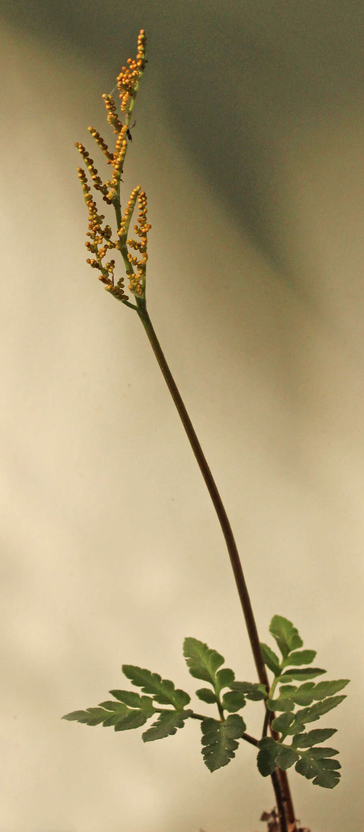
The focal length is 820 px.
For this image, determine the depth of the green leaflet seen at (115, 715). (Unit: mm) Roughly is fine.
The camera is 162 mm from the green leaflet seen at (115, 715).
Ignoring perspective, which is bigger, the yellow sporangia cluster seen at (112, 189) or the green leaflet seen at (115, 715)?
my pick is the yellow sporangia cluster
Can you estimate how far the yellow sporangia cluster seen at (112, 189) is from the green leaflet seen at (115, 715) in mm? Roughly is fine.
Straight line: 102 mm.
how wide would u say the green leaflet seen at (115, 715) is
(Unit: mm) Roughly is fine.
It measures about 8 mm.
